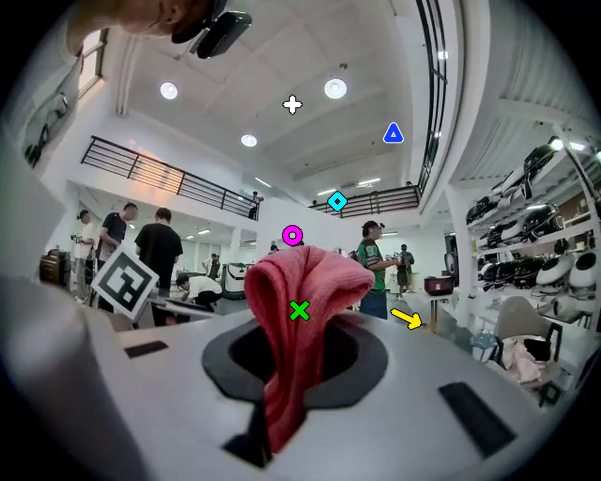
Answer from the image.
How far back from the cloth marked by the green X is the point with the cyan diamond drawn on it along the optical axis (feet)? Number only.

17.4

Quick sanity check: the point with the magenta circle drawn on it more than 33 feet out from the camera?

No.

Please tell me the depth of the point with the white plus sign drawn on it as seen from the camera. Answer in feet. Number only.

11.3

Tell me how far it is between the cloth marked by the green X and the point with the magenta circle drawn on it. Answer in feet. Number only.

13.9

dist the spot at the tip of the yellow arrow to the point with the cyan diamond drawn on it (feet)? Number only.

15.5

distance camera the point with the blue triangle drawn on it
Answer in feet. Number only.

12.8

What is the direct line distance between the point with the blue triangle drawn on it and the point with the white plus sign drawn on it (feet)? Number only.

12.0

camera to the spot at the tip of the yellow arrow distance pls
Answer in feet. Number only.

4.6

